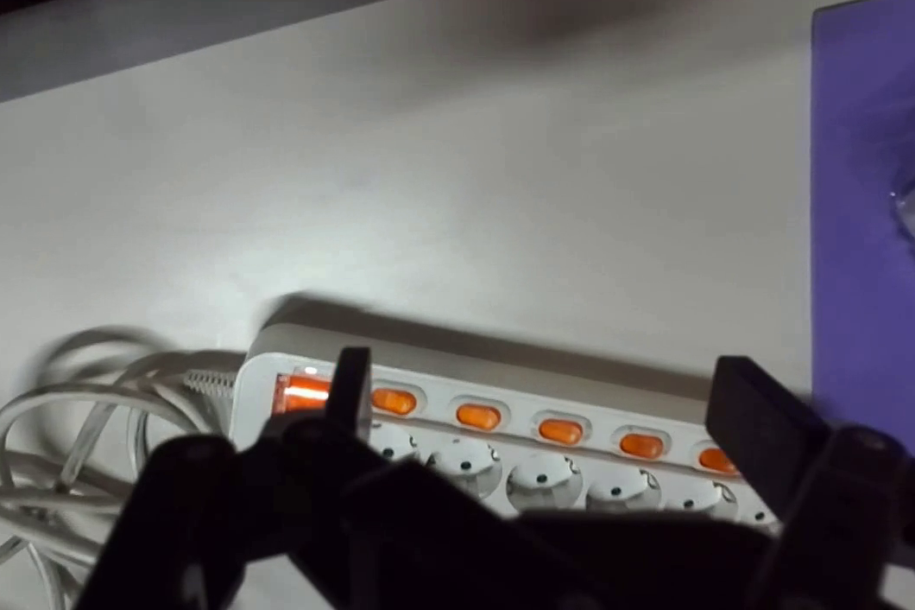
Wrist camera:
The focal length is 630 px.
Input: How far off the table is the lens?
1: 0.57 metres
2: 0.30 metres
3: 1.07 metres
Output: 2
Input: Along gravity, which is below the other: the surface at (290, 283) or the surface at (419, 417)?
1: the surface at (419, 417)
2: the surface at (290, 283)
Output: 2
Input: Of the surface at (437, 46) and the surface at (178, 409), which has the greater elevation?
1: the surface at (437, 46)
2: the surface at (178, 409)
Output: 2
